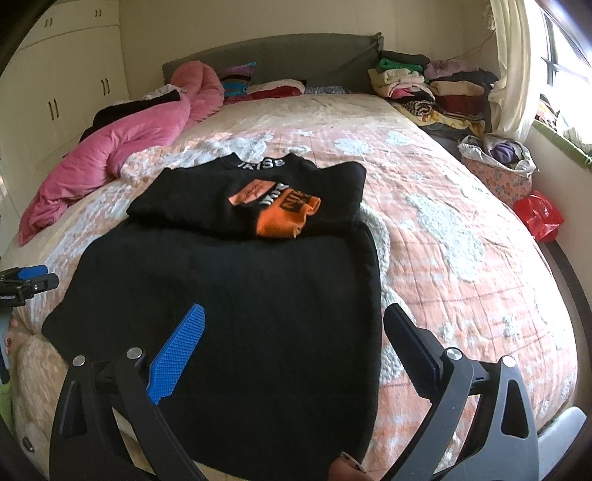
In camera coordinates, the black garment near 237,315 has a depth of 7 inches.
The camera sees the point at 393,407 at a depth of 5 inches.
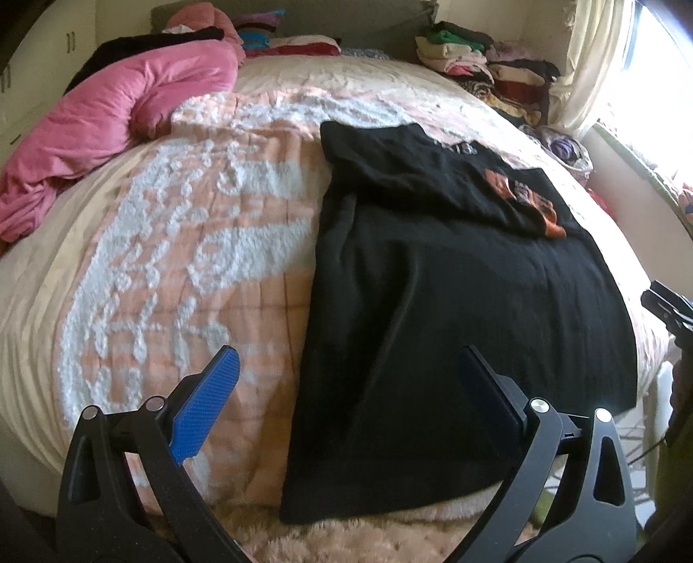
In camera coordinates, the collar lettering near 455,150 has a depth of 15 inches.
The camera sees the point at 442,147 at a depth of 14 inches.
